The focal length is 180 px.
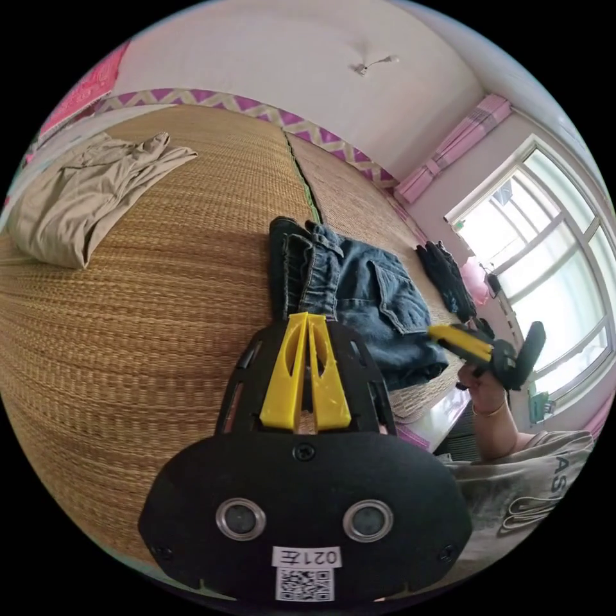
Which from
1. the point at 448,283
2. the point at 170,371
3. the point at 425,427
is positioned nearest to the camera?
the point at 170,371

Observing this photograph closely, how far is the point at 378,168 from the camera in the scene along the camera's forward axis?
236.2 centimetres

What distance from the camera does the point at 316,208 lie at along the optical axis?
612mm

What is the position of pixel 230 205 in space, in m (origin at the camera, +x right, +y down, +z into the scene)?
(-0.206, -0.271, 0.384)

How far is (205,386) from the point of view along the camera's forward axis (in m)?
0.20

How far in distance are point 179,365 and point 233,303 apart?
12.9 cm

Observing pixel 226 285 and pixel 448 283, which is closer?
pixel 226 285

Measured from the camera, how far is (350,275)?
0.39m

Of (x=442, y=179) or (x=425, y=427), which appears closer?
(x=425, y=427)

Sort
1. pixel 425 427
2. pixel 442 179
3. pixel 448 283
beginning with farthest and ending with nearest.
pixel 442 179, pixel 448 283, pixel 425 427

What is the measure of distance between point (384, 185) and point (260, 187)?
3.22 m

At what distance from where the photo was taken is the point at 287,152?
3.102ft

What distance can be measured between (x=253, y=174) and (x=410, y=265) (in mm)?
945

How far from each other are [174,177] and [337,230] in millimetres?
571

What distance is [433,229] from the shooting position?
2.29 m

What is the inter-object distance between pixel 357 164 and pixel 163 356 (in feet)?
10.99

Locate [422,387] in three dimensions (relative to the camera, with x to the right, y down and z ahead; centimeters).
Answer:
(35.0, 23.3, 48.1)

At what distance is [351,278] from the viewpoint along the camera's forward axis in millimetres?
383

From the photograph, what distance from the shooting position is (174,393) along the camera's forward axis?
0.18 m

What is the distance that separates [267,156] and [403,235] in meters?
1.19

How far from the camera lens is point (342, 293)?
35.8 centimetres

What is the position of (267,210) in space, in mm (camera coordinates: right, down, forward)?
(-123, -285, 449)

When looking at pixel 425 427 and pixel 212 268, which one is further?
pixel 425 427
